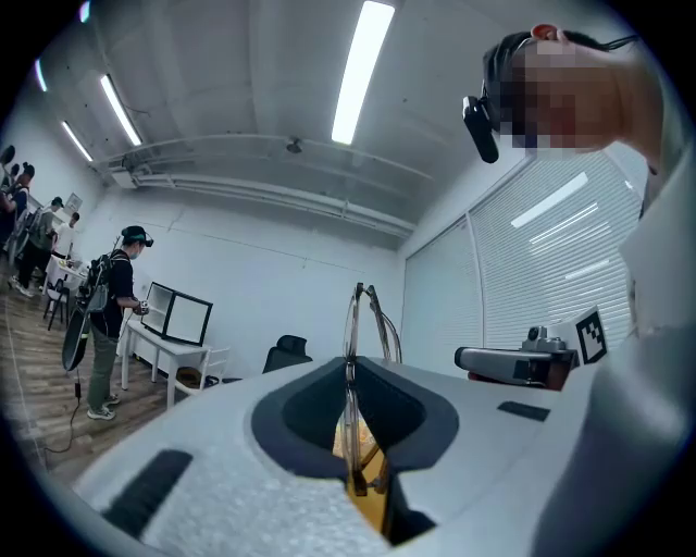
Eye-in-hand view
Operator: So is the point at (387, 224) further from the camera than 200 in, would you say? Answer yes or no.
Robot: No
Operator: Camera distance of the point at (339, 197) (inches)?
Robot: 92.2 in, roughly.
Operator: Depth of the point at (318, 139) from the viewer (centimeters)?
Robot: It's 196.2 cm away.
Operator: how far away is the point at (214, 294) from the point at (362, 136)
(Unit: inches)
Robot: Close to 115.1 in.
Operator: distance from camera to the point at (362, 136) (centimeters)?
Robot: Roughly 184.2 cm.
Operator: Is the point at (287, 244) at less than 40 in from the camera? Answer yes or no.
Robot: No
